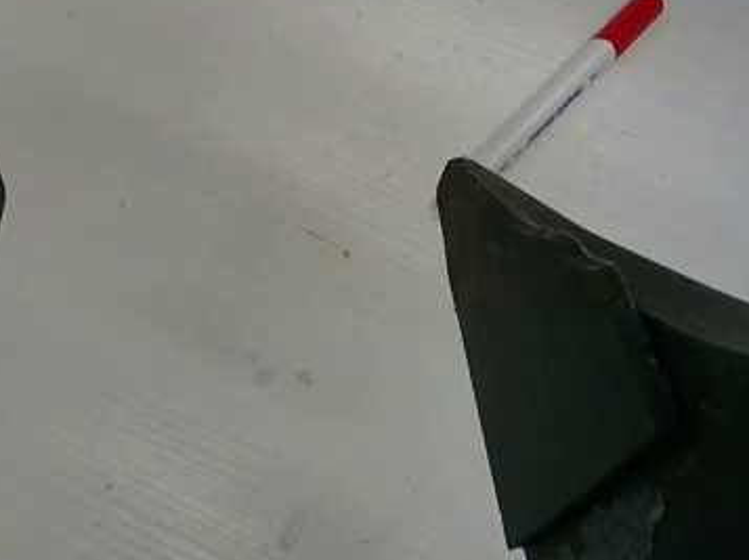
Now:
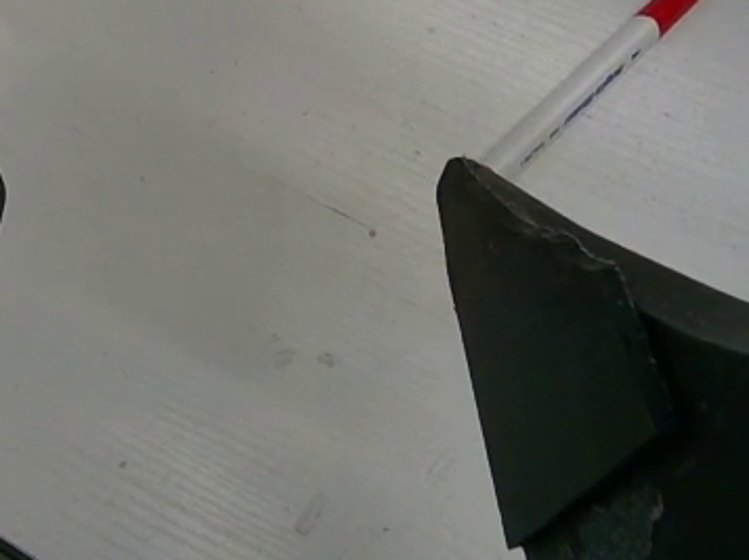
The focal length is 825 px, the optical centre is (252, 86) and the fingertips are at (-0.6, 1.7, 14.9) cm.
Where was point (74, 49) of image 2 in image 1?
[53, 80]
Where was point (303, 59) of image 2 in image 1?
[275, 86]
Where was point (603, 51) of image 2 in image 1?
[562, 73]
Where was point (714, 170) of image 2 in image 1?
[670, 185]
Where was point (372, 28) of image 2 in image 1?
[341, 54]
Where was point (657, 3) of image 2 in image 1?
[613, 26]
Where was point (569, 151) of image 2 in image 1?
[533, 169]
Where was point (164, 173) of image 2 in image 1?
[143, 199]
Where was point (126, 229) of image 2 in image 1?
[108, 255]
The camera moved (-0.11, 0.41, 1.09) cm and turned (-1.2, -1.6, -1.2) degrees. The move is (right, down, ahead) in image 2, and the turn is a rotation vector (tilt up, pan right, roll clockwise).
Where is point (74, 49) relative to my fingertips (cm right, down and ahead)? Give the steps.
Same point in image 1: (53, 80)
Lens distortion: small, but the point shifts too little to triangulate reliably
Estimated depth ≈ 33.8 cm
Right of the camera = (x − centre x) × depth / focal length = (74 − 252) × 33.8 / 825 = -7.3 cm
Down from the camera = (y − centre y) × depth / focal length = (49 − 86) × 33.8 / 825 = -1.5 cm
Offset = (right, down, depth) − fingertips = (-7.3, -1.5, 33.8) − (-0.6, 1.7, 14.9) = (-6.7, -3.2, 18.9) cm
Between the fingers? no
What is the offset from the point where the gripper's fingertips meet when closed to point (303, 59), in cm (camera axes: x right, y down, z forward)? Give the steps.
Same point in image 1: (275, 86)
Lens distortion: small, but the point shifts too little to triangulate reliably
Estimated depth ≈ 32.7 cm
Right of the camera = (x − centre x) × depth / focal length = (303 − 252) × 32.7 / 825 = 2.0 cm
Down from the camera = (y − centre y) × depth / focal length = (59 − 86) × 32.7 / 825 = -1.1 cm
Offset = (right, down, depth) − fingertips = (2.0, -1.1, 32.7) − (-0.6, 1.7, 14.9) = (2.6, -2.8, 17.8) cm
Between the fingers? no
